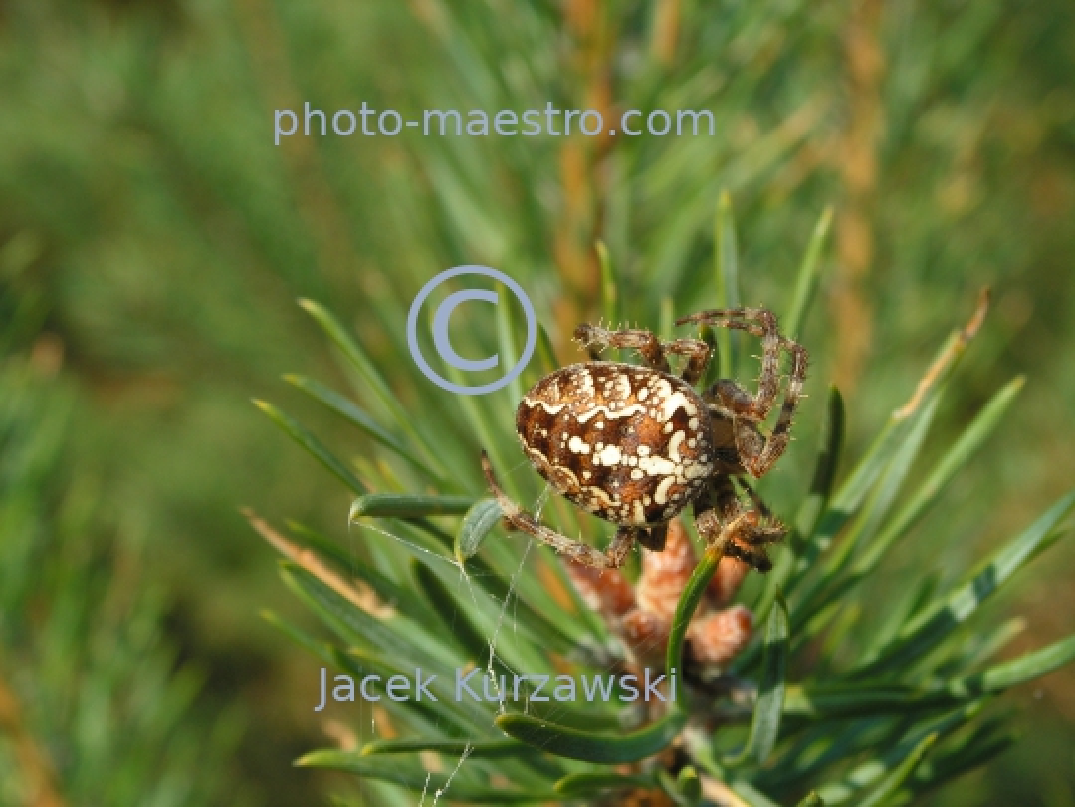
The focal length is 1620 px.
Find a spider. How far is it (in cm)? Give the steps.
Pixel: (657, 441)
Endpoints: (490, 485), (797, 405)
Size in pixels = √((797 - 490)² + (485 - 405)²) = 317 px
Real size ≈ 1.9 cm
Distance from the camera = focal length · real size / size in pixels = 1620 · 1.9 / 317 = 9.7 cm
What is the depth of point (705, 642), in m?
0.096
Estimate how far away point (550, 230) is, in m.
0.138
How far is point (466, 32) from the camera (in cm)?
13.6
